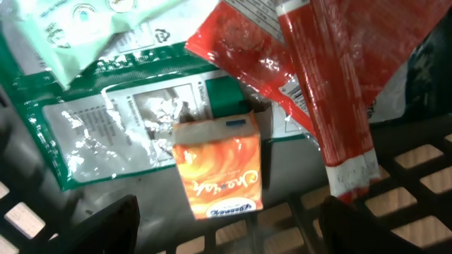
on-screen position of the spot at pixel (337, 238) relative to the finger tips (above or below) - below
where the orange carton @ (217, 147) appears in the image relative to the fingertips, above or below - above
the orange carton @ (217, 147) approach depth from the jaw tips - 1.6 in
